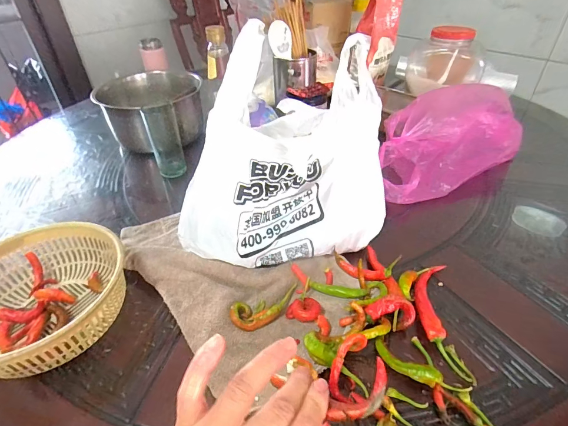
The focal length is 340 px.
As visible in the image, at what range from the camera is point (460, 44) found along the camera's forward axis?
791 mm

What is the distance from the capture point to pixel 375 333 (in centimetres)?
36.5

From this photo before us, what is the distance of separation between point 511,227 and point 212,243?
46.5 cm

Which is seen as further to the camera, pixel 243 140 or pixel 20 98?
pixel 20 98

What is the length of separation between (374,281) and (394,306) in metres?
0.048

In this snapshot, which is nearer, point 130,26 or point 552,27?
point 552,27

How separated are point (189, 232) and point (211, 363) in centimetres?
26.3

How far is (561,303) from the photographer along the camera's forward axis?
1.416ft

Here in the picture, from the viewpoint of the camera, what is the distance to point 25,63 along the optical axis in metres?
1.884

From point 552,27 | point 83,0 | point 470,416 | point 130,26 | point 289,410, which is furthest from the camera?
point 130,26

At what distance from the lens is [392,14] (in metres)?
0.885

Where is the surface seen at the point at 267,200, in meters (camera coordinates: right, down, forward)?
(-0.021, -0.015, 0.436)

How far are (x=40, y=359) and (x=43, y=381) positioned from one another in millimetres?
55

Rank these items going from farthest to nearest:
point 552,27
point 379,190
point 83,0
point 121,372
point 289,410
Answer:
point 83,0 → point 552,27 → point 379,190 → point 121,372 → point 289,410

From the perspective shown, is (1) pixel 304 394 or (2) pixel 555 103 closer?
(1) pixel 304 394

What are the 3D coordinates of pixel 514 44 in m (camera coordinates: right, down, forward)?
(0.738, -0.539, 1.088)

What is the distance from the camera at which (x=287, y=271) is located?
43.4cm

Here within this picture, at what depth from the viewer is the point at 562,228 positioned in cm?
52.7

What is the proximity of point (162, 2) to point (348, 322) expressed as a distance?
206.5cm

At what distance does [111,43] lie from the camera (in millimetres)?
1795

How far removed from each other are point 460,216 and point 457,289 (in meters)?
0.158

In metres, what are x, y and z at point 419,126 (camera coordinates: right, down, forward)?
(0.241, -0.155, 0.606)

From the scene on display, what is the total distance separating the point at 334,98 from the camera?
0.423 metres
